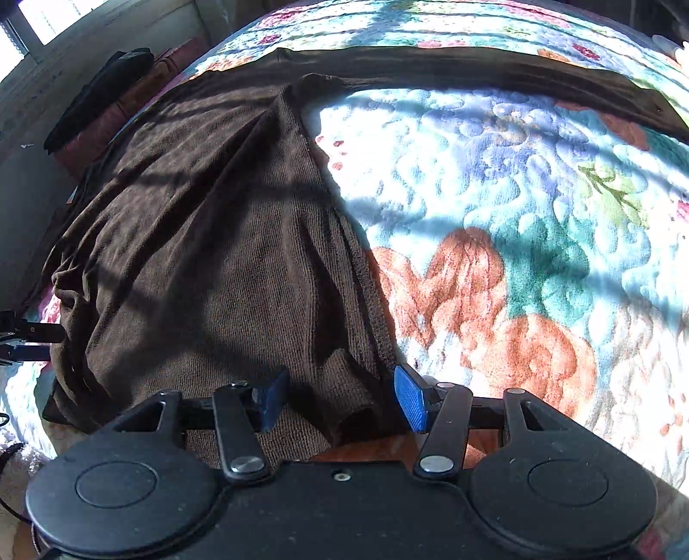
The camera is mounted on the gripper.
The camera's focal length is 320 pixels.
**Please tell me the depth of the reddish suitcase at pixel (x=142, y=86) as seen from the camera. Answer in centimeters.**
49.9 cm.

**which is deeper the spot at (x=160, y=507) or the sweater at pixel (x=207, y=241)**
The sweater at pixel (x=207, y=241).

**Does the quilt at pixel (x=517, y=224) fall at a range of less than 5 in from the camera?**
No.

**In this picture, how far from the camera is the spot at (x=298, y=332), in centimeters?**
18.0 cm.

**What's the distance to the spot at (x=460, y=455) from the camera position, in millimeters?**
59 mm.

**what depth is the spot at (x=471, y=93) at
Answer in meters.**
0.237 m.

